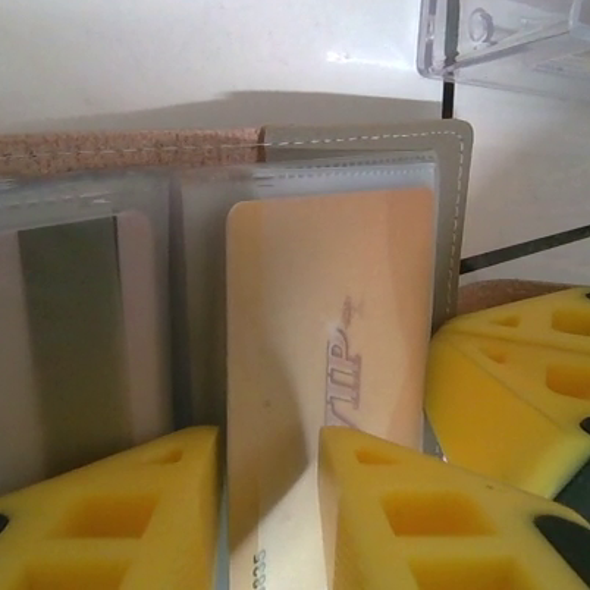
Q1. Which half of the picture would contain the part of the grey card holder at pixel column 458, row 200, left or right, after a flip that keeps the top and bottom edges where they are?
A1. left

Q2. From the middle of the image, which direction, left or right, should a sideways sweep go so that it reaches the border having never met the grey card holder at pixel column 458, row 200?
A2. left

